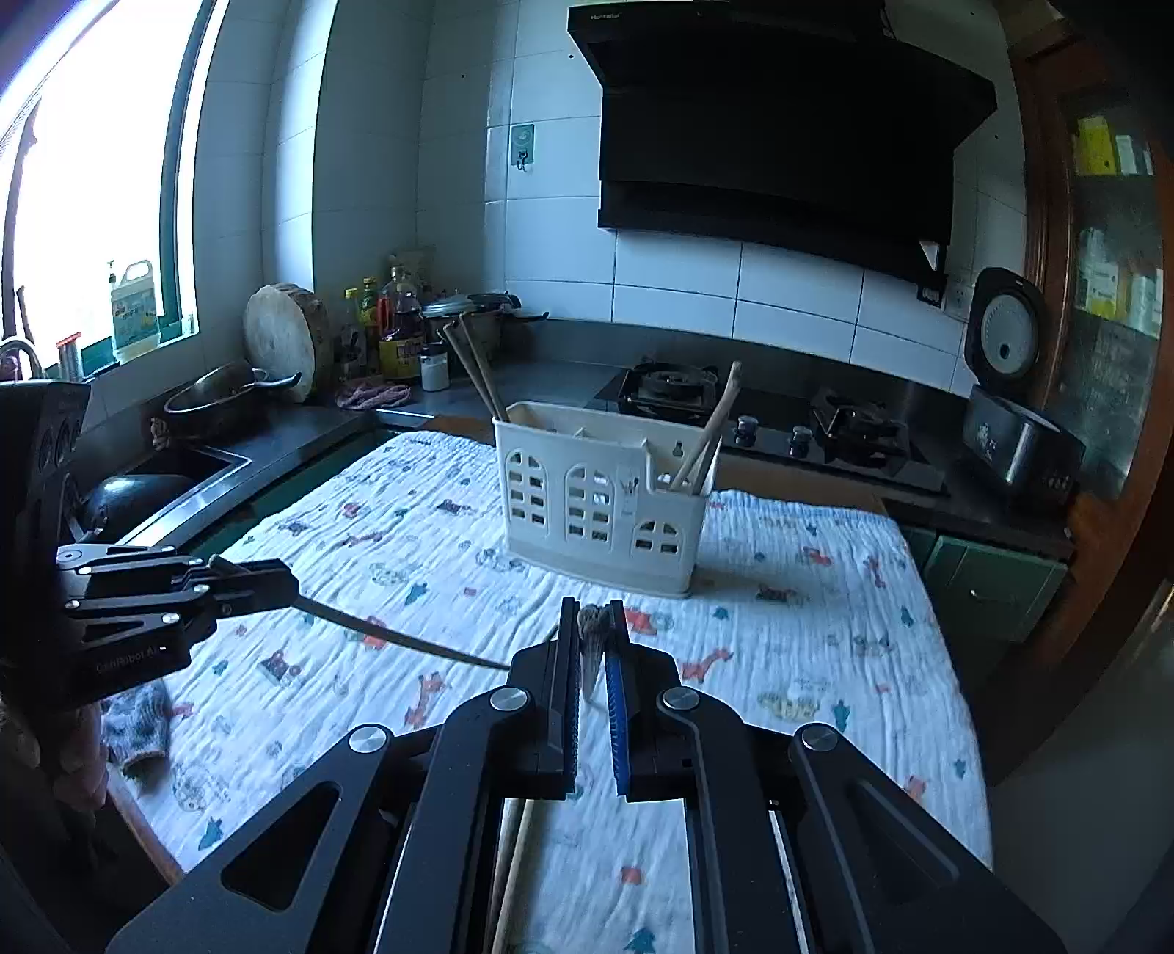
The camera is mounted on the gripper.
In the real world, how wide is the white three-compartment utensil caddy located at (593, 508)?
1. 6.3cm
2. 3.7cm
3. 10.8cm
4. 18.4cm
4. 18.4cm
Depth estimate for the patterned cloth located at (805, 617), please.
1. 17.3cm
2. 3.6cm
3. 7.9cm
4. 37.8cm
4. 37.8cm
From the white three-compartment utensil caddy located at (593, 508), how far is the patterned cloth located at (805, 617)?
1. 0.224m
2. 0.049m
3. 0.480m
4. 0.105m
1. 0.224m
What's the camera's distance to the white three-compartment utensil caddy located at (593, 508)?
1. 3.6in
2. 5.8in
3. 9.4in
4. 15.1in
4. 15.1in
